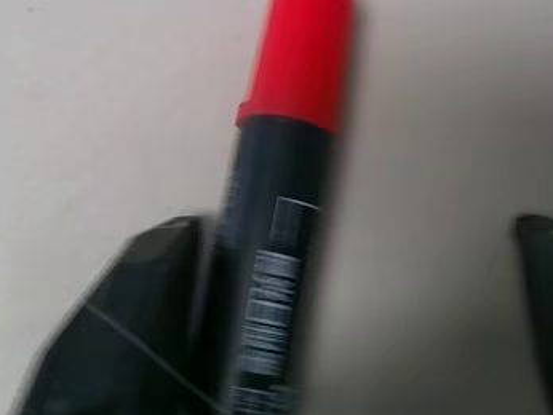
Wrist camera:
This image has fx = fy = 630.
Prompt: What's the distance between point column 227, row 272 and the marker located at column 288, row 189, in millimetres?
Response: 20 mm.

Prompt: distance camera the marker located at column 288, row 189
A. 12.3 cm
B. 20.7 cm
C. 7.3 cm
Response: A

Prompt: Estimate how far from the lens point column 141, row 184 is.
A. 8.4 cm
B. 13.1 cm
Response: B

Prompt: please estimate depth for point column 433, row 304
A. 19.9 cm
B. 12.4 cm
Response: B

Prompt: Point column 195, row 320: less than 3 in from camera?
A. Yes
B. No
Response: B

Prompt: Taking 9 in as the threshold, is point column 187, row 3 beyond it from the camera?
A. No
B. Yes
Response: A

